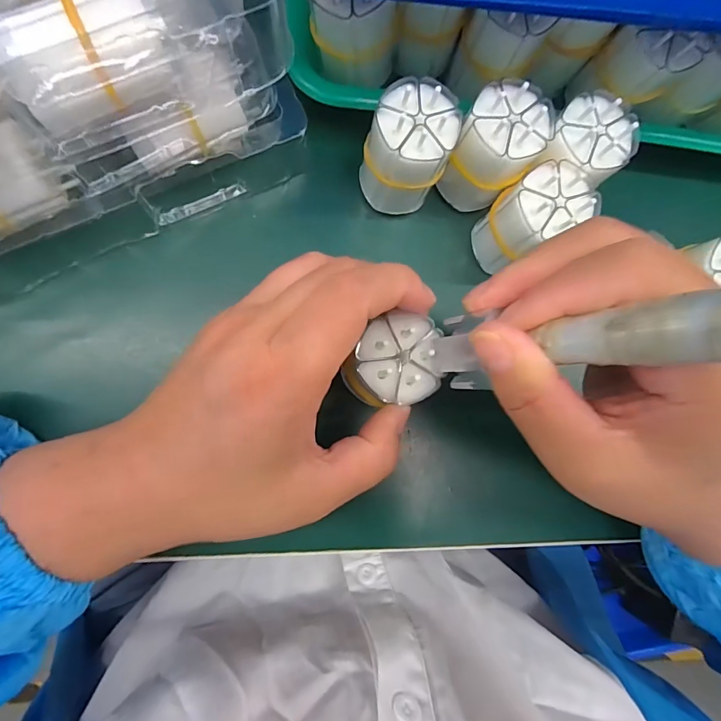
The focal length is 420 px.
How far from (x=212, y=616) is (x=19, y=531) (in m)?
0.162

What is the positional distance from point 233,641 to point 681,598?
0.230m

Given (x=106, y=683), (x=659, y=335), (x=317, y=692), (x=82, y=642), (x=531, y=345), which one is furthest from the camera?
(x=82, y=642)

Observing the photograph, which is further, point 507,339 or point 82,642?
point 82,642

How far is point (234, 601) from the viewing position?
0.932ft

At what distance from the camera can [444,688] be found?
0.642 feet

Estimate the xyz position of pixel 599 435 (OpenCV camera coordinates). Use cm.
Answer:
(7.5, 2.4, 13.4)

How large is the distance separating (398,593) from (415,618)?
23mm

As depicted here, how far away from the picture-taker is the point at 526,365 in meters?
0.133

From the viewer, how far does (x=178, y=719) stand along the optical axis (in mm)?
169

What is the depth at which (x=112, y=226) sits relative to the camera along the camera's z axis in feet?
0.709

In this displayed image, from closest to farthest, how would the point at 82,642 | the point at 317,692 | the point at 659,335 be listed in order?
the point at 659,335 < the point at 317,692 < the point at 82,642

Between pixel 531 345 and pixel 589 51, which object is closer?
pixel 531 345

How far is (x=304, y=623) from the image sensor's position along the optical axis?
23.7 centimetres

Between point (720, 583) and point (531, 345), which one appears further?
point (720, 583)

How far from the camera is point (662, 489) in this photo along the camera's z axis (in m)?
0.136

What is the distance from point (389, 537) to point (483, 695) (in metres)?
0.080

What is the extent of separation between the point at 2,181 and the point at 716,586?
35.4cm

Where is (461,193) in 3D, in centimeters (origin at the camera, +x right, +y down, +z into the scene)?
(5.6, -9.2, 23.5)

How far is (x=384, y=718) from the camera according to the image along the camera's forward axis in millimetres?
177

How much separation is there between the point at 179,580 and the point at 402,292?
0.849 feet

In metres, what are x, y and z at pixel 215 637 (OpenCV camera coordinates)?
(-0.076, 0.146, 0.224)

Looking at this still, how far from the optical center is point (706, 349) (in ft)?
0.310
